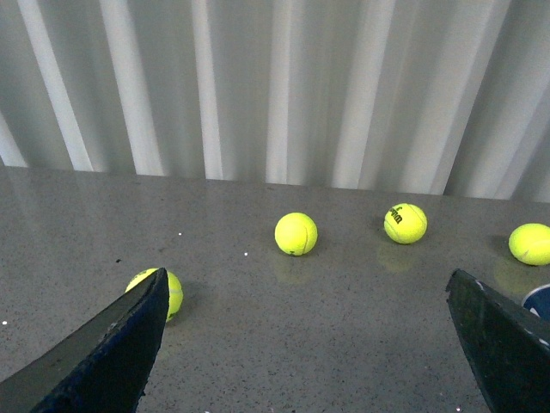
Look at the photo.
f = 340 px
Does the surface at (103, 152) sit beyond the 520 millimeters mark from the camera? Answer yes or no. Yes.
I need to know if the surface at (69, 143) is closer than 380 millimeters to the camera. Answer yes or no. No.
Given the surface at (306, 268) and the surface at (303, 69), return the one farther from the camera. surface at (303, 69)
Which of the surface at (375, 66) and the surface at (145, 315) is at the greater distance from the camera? surface at (375, 66)
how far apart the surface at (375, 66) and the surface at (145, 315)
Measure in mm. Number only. 642
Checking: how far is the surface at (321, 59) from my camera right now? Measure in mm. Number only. 640
